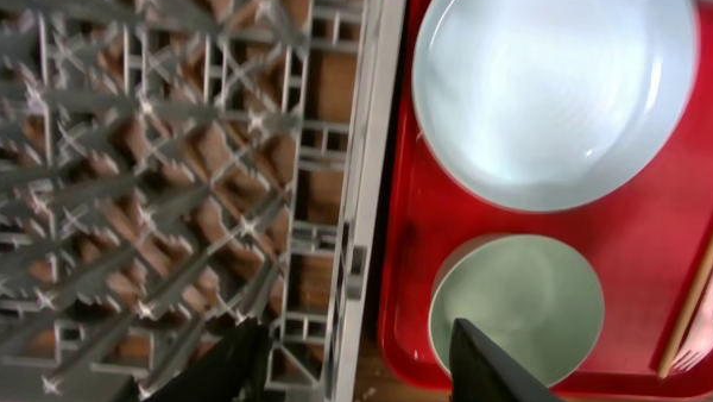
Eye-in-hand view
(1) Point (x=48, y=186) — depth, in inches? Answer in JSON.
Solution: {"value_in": 10.8}
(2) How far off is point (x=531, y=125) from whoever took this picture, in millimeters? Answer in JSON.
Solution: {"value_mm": 277}
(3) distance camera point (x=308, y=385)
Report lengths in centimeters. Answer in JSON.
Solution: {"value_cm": 30.2}
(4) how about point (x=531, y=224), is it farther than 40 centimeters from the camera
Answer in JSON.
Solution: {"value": false}
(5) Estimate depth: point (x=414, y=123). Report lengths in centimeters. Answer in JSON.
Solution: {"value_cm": 27.6}
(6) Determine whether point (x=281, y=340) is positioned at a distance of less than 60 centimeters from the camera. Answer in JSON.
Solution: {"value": true}
